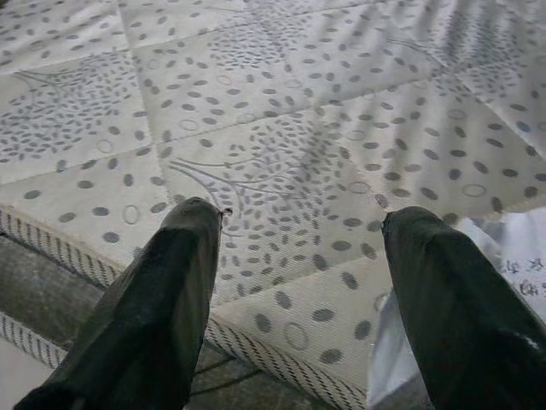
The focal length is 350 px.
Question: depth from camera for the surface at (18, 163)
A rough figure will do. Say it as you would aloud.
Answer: Nineteen centimetres

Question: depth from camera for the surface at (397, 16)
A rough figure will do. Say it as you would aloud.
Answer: Twenty-seven centimetres

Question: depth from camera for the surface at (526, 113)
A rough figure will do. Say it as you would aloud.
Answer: Twenty centimetres

